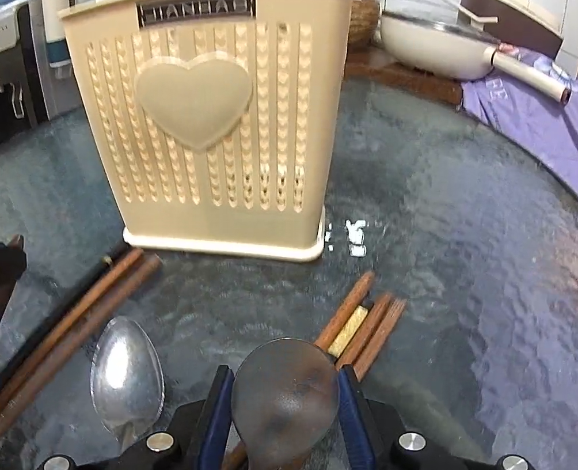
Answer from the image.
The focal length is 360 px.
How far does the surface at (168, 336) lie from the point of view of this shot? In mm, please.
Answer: 170 mm.
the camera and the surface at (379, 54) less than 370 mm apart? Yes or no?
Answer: No.
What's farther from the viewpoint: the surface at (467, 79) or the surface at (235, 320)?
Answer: The surface at (467, 79).
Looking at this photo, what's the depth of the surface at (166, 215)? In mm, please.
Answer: 211 mm.
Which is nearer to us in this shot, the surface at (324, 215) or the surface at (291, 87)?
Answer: The surface at (291, 87).
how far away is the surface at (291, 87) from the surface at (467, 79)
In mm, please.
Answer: 694 mm.
